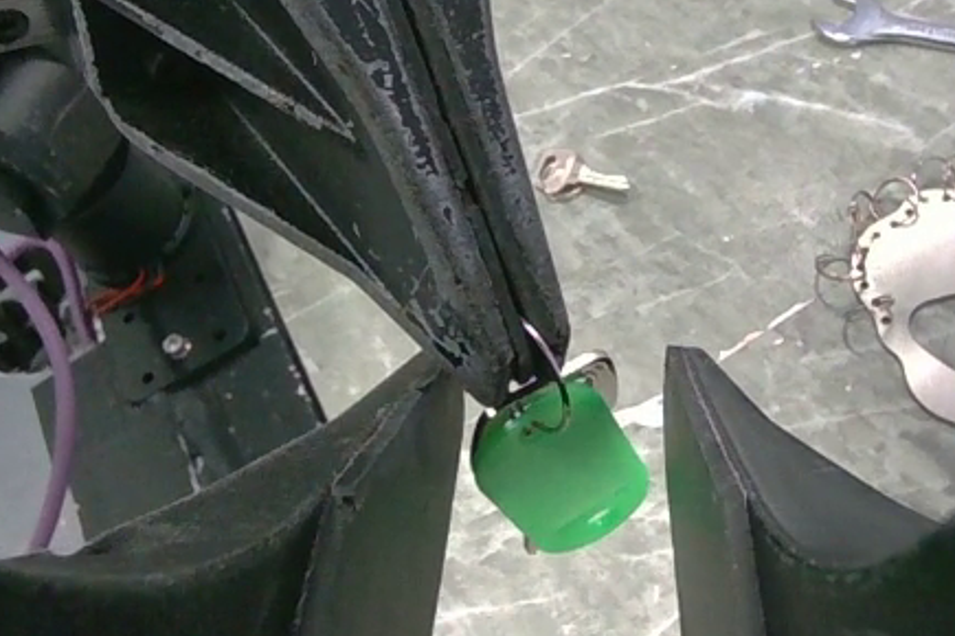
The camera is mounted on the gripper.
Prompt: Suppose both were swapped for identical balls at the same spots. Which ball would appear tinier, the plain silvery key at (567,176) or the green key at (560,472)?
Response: the plain silvery key

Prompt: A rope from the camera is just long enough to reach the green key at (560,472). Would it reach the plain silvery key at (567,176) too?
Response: no

